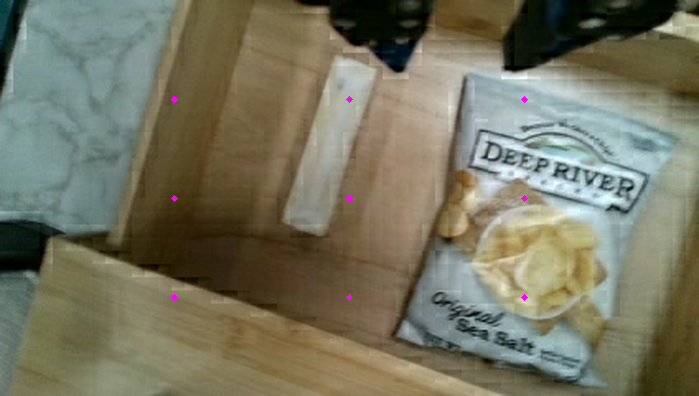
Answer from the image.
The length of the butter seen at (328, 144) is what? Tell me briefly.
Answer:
About 117 mm, I think.
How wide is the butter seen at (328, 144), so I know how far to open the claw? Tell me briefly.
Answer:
roughly 30 mm
